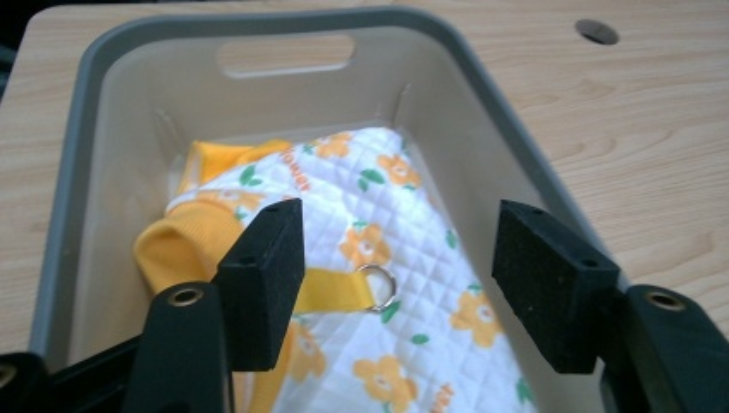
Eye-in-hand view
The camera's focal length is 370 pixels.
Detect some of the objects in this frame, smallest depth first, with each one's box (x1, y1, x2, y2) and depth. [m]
floral quilted fabric: [168, 127, 533, 413], 0.175 m
gray plastic bin: [31, 7, 600, 411], 0.205 m

